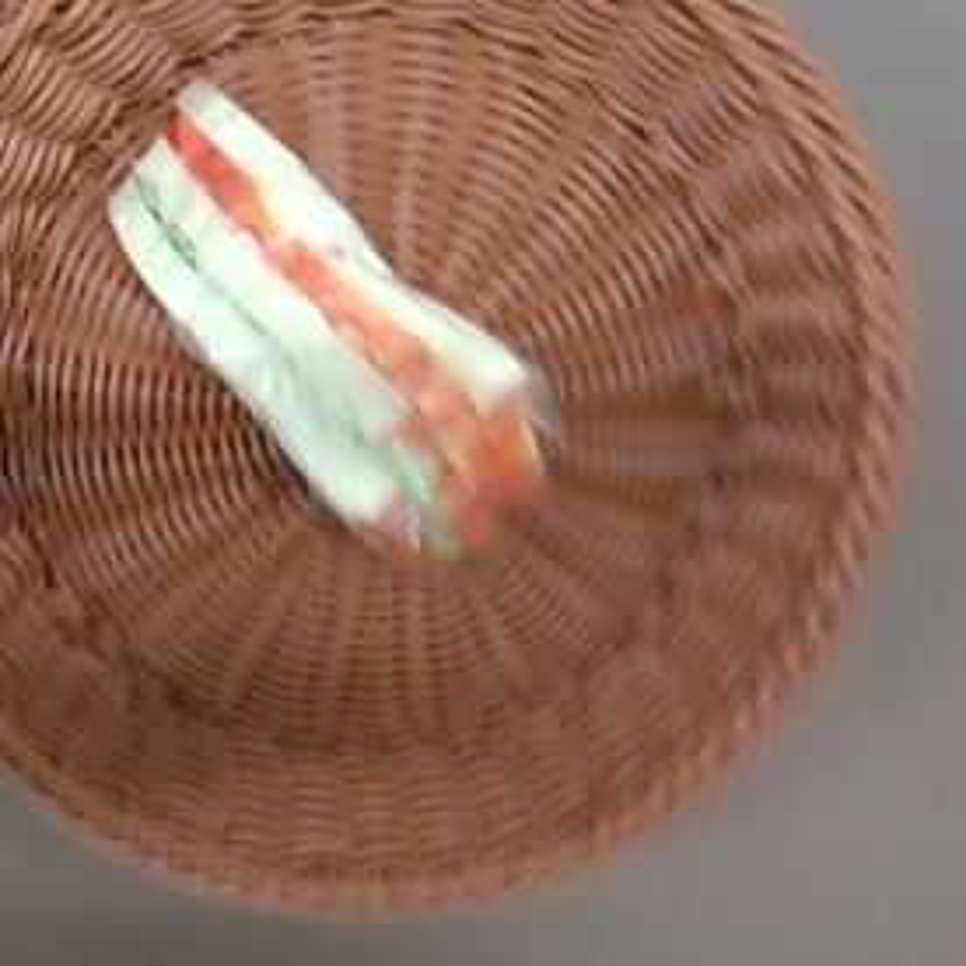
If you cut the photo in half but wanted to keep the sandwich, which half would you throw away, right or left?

right

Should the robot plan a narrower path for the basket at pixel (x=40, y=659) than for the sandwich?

no

